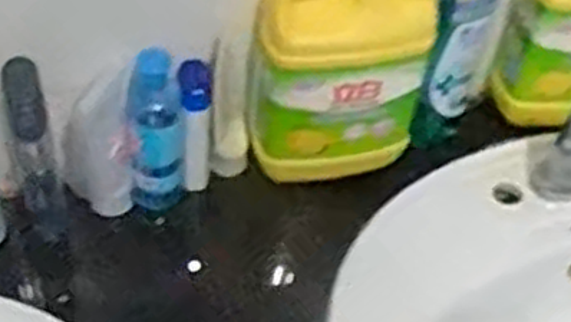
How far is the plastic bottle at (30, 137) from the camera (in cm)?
82.5
